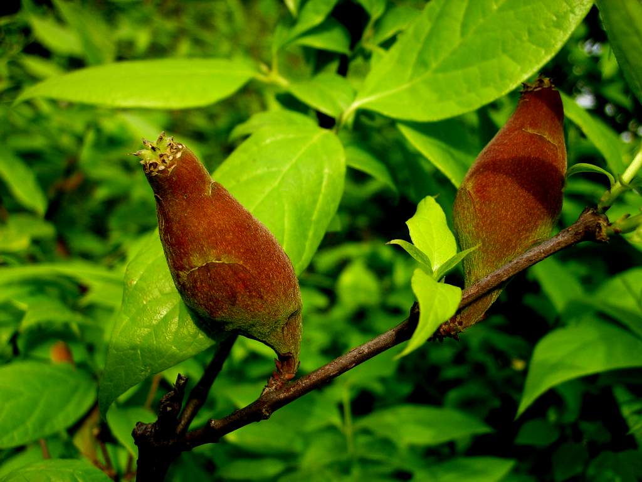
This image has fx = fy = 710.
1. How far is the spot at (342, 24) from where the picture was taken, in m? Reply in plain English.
The camera is 0.246 m from the spot at (342, 24).
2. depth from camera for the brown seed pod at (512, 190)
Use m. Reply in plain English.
Roughly 0.160 m.
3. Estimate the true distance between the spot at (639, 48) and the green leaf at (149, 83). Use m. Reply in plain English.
Looks like 0.140 m.
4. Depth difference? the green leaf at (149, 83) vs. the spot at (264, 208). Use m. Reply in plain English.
Approximately 0.039 m.
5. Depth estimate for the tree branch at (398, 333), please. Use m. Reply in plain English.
The tree branch at (398, 333) sits about 0.149 m away.
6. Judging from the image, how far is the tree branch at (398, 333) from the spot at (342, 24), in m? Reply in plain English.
They're about 0.135 m apart.
